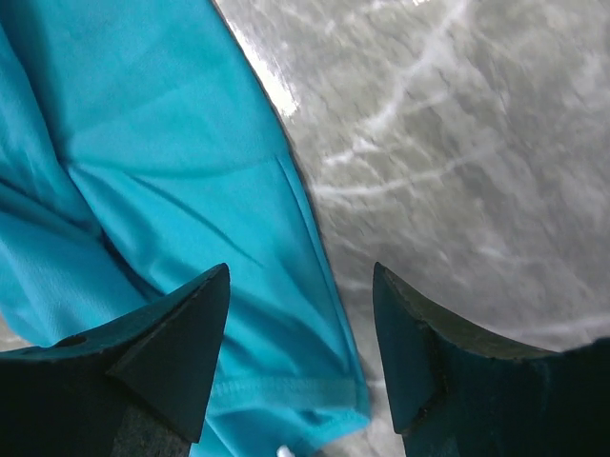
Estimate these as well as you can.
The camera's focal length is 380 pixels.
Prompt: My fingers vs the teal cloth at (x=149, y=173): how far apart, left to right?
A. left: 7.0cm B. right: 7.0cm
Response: A

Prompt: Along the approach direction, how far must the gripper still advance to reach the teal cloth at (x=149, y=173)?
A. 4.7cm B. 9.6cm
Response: A

